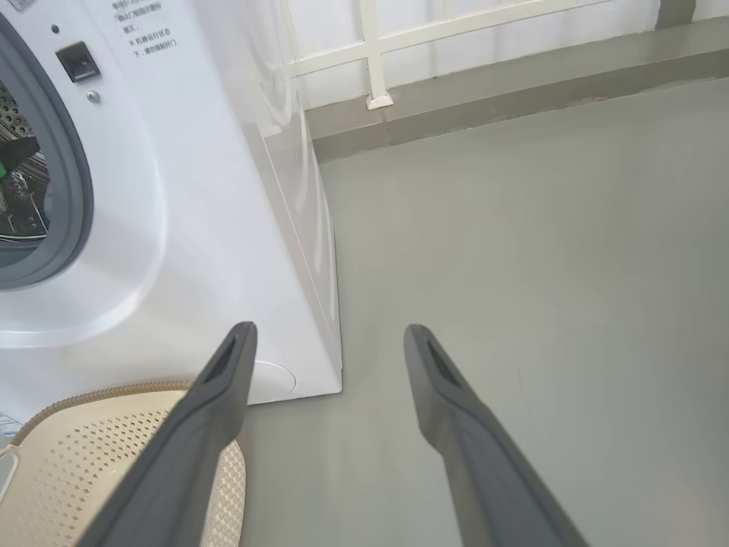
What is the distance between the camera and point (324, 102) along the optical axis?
1005 millimetres

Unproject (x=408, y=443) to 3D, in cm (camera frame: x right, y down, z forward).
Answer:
(5.1, 19.9, 44.5)

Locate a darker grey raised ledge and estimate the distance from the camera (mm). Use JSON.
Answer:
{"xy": [516, 87], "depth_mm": 971}

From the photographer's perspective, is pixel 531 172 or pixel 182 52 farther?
pixel 531 172

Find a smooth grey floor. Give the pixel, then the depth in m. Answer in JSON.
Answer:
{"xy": [554, 251], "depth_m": 0.637}

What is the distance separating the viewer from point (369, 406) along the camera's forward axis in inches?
19.17

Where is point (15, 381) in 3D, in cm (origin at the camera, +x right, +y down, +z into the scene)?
(-44.9, 14.1, 41.7)

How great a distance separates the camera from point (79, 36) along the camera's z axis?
0.689 feet

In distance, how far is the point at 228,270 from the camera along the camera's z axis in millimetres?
333

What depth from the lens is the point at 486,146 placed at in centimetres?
94.1

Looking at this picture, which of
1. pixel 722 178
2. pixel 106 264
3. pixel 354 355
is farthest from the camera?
pixel 722 178

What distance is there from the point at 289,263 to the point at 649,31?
4.312 ft

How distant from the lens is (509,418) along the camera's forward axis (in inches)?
17.64

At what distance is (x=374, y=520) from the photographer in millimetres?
389

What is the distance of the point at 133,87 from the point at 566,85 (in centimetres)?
106.5

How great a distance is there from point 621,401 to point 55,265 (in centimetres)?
62.0

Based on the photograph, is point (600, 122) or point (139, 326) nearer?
point (139, 326)

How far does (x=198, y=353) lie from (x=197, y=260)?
0.145m

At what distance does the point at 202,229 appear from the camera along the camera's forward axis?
0.984ft
